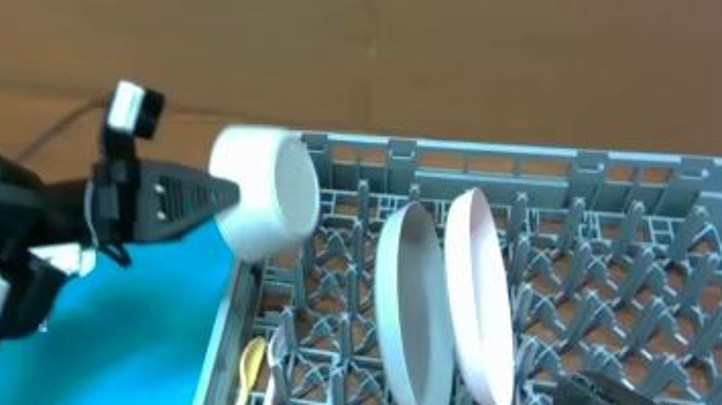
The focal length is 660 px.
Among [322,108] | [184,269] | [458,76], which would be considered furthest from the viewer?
[322,108]

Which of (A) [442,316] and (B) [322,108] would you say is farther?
(B) [322,108]

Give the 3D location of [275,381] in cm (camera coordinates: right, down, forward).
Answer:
(-8.1, 16.5, 61.7)

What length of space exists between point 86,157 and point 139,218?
0.420 m

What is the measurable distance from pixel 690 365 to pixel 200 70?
0.629 m

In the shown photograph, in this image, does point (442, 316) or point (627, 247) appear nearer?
point (442, 316)

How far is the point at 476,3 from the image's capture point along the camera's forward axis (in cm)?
70.9

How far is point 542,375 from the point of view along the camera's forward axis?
65.6 centimetres

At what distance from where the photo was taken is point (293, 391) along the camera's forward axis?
25.12 inches

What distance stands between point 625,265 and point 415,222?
0.912 ft

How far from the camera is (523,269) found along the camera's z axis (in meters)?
0.718

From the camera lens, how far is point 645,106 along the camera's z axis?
77.7 cm

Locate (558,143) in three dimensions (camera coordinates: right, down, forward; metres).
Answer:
(0.231, -0.072, 0.843)

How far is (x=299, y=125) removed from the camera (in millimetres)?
899

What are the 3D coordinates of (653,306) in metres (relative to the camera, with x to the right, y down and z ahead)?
(0.267, 0.095, 0.680)

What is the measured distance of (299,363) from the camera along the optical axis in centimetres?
65.7

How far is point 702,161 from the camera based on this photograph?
0.708 m

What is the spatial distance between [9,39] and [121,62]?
18.2cm

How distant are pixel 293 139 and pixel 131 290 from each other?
304 millimetres

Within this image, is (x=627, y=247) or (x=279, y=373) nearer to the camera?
(x=279, y=373)

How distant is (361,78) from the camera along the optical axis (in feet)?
2.675

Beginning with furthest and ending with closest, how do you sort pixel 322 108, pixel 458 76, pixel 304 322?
pixel 322 108 → pixel 458 76 → pixel 304 322

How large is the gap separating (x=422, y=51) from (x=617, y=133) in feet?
0.798
